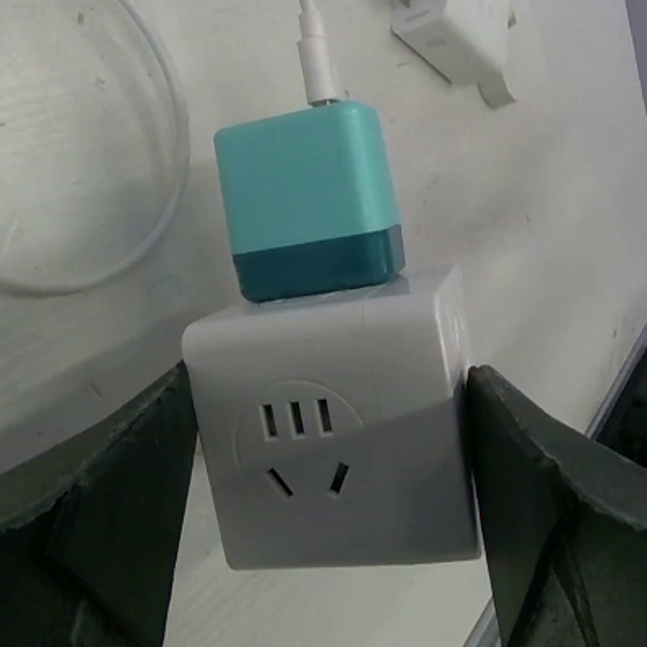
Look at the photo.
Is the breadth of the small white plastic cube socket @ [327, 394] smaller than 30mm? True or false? False
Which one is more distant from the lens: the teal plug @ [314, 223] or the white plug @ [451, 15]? The white plug is more distant.
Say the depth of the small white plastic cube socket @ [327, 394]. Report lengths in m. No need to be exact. 0.13m or so.
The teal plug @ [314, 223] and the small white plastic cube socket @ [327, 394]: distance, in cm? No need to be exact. I get 4cm.
